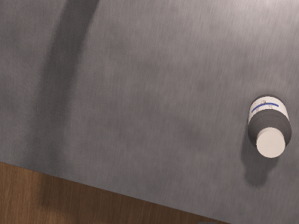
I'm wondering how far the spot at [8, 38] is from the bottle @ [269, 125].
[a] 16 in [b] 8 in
[a] 16 in
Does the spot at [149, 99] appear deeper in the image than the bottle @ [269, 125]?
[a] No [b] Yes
[b] Yes
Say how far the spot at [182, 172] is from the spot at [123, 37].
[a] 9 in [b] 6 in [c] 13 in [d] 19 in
[a] 9 in
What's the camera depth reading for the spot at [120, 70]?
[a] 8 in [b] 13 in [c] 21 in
[c] 21 in
